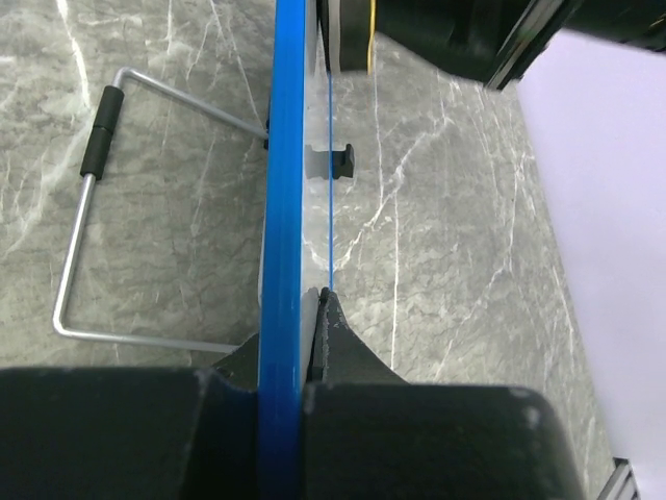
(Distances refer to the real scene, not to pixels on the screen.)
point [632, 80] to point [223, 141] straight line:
62.8 cm.
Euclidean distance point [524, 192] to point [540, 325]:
19.4 cm.
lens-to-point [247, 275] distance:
26.3 cm.
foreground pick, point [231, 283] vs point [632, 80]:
Point [231, 283].
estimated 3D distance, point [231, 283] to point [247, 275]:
1.3 cm.
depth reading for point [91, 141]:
21.5 cm.
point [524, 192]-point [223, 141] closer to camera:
Point [223, 141].
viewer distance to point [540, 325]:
53.1 cm.
